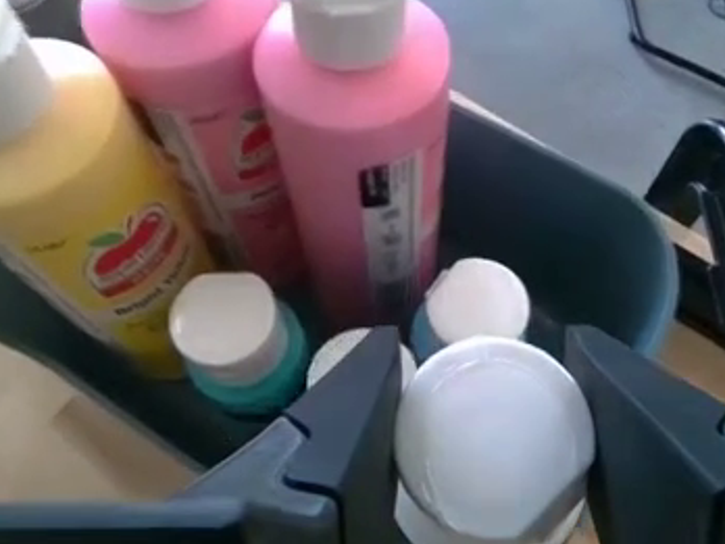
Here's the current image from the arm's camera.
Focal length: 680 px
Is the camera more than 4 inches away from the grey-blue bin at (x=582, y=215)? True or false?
true

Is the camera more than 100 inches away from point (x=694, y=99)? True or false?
false

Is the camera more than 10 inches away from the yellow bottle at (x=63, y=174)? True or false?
false

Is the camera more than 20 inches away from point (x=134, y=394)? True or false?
false

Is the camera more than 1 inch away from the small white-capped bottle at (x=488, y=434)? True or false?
true

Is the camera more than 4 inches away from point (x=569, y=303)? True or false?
true

